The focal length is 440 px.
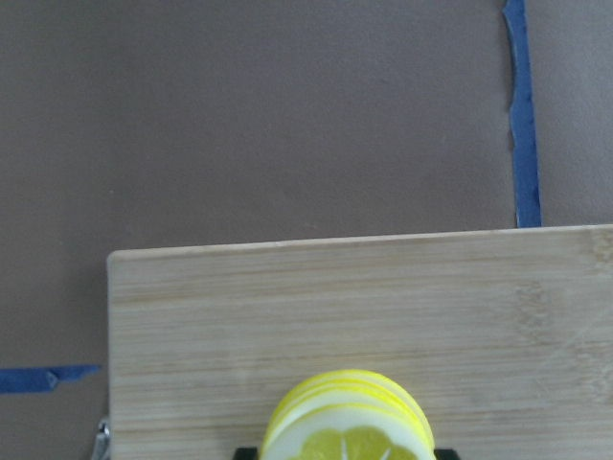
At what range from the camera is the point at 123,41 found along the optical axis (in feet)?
0.621

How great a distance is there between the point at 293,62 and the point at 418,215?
0.272 ft

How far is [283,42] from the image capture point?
18.9 centimetres

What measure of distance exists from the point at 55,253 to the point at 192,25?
112 mm

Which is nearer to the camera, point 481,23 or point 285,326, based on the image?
point 285,326

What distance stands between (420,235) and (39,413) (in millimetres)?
169

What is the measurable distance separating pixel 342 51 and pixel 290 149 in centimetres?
4.7

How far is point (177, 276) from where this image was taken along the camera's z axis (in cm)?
16.6

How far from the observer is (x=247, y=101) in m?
0.187

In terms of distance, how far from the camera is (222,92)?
188 millimetres

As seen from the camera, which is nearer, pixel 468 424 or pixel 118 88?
pixel 468 424

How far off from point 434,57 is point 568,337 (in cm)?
12.3

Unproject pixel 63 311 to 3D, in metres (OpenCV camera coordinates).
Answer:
(-0.101, 0.034, 0.182)

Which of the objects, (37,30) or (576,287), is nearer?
(576,287)

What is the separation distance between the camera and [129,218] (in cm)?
18.4

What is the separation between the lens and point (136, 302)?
165 mm

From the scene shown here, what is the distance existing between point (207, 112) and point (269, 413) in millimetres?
123

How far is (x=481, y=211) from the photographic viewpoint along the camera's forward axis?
18.3 centimetres

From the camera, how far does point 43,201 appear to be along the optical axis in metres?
0.185

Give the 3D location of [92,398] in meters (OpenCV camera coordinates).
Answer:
(-0.087, 0.069, 0.180)

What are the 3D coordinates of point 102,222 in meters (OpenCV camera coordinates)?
(-0.085, -0.002, 0.184)
